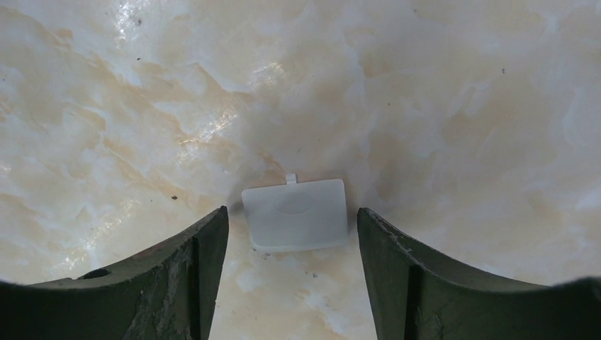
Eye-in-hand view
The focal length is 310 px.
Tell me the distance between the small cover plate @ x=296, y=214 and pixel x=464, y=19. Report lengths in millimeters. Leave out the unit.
110
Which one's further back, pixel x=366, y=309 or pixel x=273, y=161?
pixel x=366, y=309
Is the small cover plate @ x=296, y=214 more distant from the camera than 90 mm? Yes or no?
Yes
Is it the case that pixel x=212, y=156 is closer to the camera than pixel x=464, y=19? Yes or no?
No
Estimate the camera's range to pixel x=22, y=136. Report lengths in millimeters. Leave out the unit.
146
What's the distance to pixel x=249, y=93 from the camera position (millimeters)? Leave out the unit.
134
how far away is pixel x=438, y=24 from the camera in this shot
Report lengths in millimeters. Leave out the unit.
120
